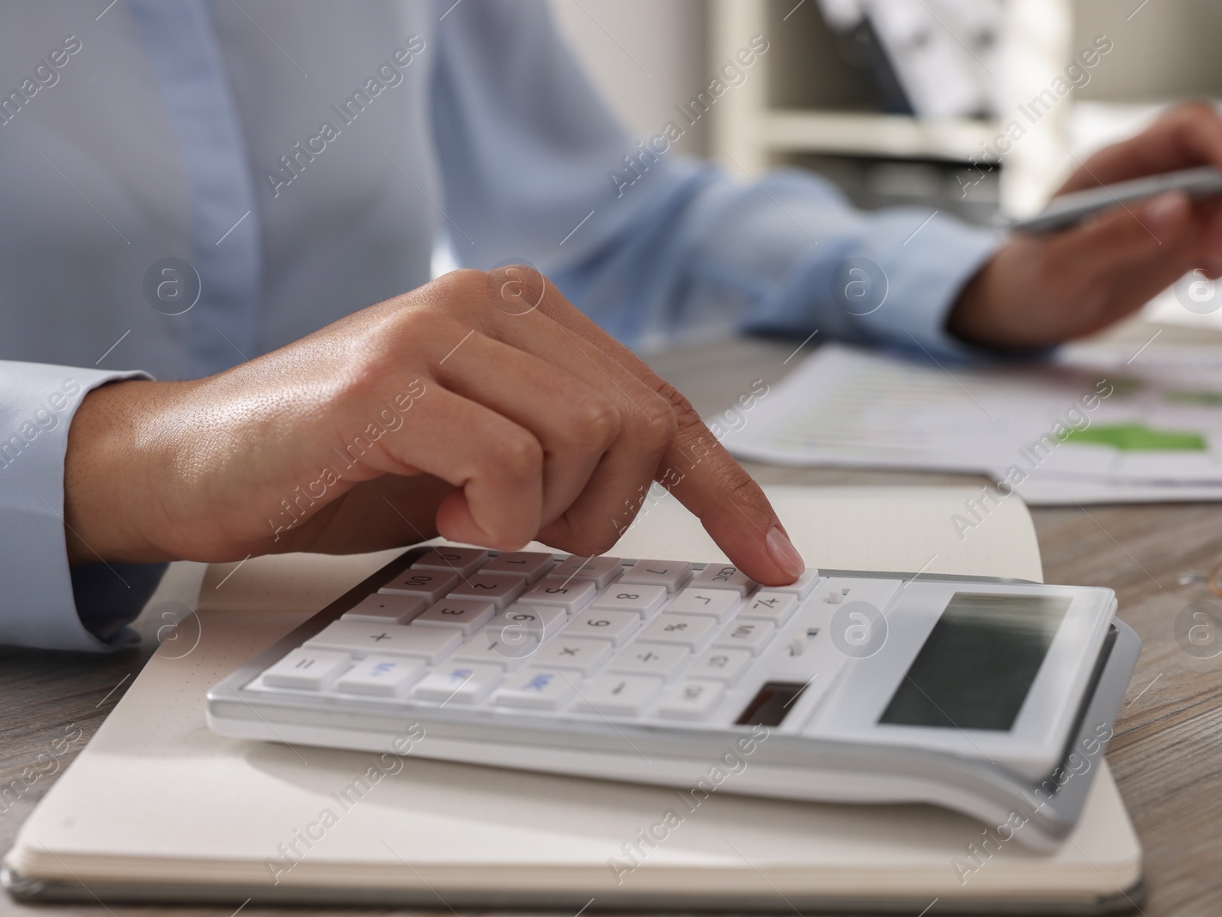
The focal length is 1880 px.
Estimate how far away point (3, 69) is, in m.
0.568
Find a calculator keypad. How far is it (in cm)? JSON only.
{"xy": [552, 634], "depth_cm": 38.5}
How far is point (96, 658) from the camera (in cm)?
43.2
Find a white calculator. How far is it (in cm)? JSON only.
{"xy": [708, 678], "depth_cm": 36.2}
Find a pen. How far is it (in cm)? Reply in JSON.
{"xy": [1155, 186], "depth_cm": 66.6}
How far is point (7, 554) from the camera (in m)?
0.427
